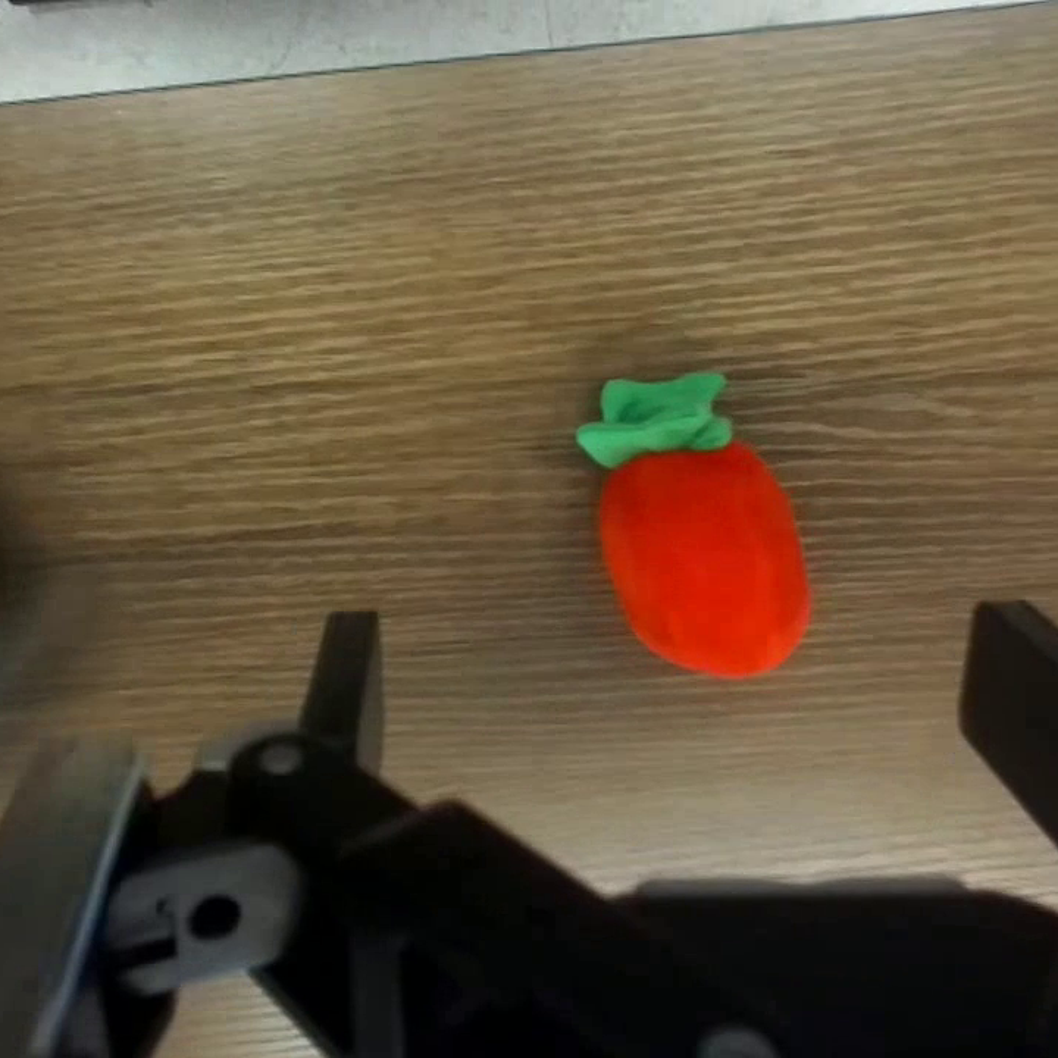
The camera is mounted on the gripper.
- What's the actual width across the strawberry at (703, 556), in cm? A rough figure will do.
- Looks like 4 cm.
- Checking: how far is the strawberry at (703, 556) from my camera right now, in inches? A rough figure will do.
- Around 10 in.
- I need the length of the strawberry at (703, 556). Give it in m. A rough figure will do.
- Roughly 0.07 m.
